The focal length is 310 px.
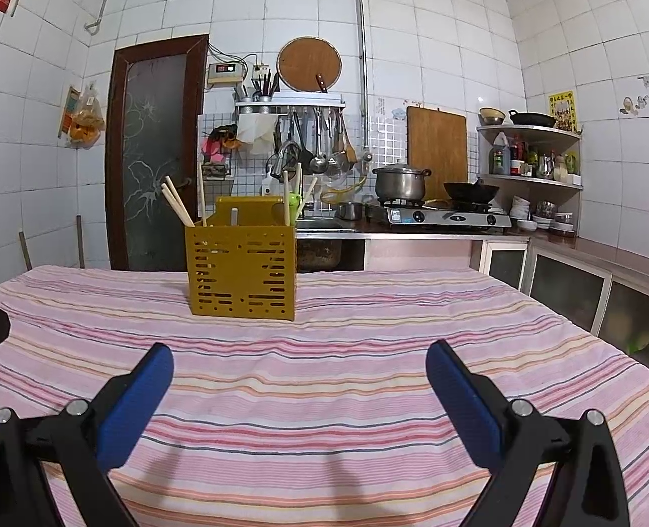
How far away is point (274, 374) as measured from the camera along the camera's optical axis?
0.942ft

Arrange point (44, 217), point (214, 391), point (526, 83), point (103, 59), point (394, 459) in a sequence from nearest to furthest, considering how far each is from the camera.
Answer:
point (394, 459), point (214, 391), point (44, 217), point (103, 59), point (526, 83)

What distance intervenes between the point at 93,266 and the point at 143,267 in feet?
1.282

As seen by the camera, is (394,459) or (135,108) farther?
(135,108)

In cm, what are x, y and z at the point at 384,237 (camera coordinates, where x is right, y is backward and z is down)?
(23.7, -119.3, -10.2)

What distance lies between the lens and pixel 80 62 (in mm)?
1188

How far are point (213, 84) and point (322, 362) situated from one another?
67.60 inches

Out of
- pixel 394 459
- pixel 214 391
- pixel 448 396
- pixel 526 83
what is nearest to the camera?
pixel 448 396

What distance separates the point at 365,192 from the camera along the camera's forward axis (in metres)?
1.715

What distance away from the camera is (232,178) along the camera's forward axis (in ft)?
5.239

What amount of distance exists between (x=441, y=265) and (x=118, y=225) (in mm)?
1841

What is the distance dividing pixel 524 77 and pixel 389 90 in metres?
1.247

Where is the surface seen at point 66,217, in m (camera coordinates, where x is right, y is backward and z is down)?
(-1.563, -1.373, -0.271)

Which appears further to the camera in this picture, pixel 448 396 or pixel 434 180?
pixel 434 180

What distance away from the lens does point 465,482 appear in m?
0.154

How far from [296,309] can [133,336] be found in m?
0.235

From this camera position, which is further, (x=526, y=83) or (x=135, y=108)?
(x=526, y=83)

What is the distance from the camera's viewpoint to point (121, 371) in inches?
10.06

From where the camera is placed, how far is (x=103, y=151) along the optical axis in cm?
145.0

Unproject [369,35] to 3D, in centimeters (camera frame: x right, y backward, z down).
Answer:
(31.3, -150.4, -139.4)

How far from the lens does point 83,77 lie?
127.5 centimetres

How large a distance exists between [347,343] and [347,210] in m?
1.354

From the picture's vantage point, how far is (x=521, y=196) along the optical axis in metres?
1.810
